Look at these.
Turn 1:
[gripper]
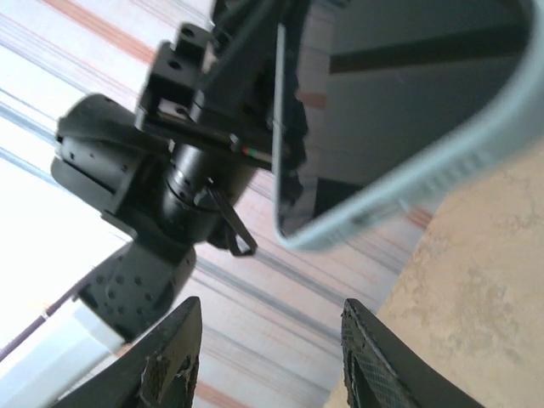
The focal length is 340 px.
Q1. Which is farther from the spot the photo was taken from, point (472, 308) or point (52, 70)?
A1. Point (52, 70).

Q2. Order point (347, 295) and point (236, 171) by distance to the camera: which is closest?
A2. Point (236, 171).

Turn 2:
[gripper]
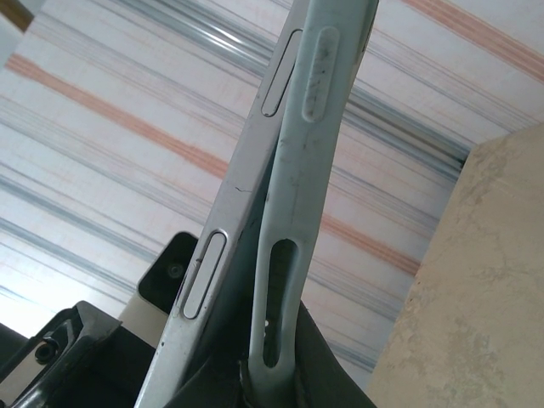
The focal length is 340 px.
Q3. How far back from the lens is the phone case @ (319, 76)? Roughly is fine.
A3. 0.06 metres.

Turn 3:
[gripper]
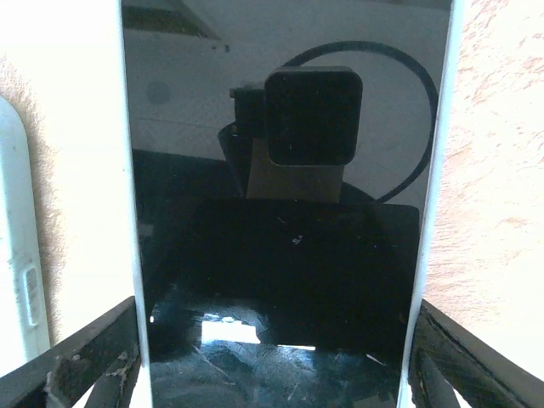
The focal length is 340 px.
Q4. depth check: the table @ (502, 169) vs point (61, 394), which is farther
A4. The table @ (502, 169).

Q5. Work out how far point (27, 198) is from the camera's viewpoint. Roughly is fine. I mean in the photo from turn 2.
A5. 0.67 metres.

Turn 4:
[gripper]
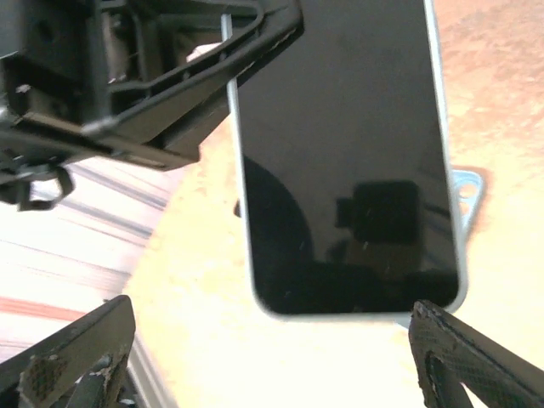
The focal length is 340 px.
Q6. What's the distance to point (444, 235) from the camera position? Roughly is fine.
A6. 0.11 metres.

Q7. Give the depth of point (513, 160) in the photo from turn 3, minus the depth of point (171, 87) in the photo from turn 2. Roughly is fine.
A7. -0.62 metres.

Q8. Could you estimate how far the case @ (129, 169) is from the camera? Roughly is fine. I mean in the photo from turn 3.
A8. 0.08 metres.

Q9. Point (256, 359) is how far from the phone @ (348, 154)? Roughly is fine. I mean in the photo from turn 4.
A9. 0.34 metres.

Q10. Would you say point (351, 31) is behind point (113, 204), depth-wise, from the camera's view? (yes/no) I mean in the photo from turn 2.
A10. No.

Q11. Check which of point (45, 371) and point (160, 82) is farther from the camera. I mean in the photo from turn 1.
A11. Point (45, 371).

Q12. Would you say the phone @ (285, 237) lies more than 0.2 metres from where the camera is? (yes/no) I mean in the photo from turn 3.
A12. No.

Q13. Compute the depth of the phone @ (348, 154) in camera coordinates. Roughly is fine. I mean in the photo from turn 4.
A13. 0.12 metres.

